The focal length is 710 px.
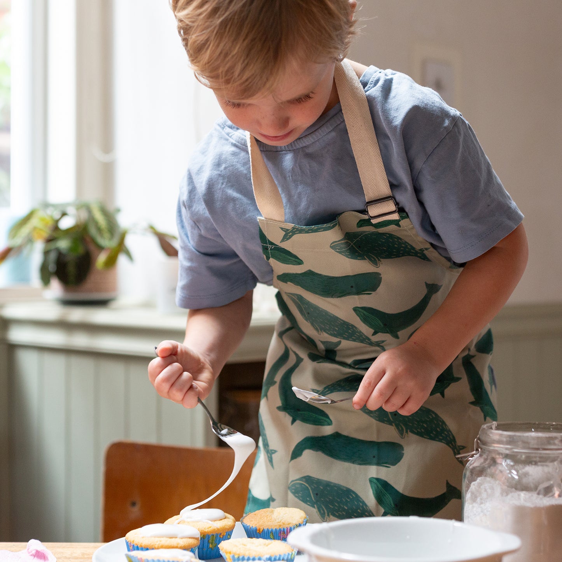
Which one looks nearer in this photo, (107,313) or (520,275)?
(520,275)

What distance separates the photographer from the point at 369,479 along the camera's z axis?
0.82 meters

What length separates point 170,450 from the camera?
44.0 inches

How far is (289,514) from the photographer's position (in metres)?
0.71

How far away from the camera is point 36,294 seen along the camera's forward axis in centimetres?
209

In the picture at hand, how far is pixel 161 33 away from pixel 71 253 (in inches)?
25.7

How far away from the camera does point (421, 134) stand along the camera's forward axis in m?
0.73

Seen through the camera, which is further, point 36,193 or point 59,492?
point 36,193

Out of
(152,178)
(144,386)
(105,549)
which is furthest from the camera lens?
(152,178)

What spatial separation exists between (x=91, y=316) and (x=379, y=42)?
3.12 feet

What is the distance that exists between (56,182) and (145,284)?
0.44 metres

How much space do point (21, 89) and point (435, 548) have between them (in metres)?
2.01

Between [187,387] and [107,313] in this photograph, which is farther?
[107,313]

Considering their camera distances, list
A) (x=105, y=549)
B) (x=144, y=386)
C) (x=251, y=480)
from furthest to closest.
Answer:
1. (x=144, y=386)
2. (x=251, y=480)
3. (x=105, y=549)

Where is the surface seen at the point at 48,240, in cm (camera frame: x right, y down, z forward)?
(-60, -10, 183)

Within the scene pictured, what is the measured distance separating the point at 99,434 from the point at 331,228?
43.9 inches

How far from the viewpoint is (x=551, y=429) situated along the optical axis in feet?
2.04

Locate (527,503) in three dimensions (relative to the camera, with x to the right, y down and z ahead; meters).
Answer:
(0.19, 0.17, 0.54)

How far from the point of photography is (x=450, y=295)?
0.74m

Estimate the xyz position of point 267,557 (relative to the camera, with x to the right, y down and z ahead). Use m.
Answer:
(-0.01, 0.23, 0.59)

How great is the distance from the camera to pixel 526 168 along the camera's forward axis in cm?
200

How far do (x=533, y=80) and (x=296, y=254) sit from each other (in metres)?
1.50

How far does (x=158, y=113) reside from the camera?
1.97 m
